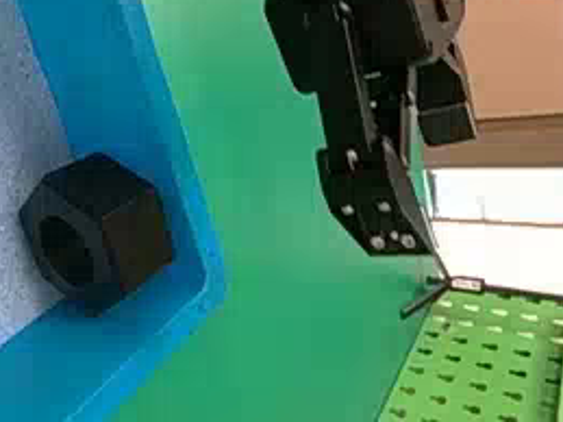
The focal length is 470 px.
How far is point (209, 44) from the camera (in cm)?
48.3
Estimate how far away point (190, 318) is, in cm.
29.4
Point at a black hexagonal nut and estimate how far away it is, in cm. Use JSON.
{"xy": [92, 212], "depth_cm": 26.6}
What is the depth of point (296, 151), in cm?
59.9
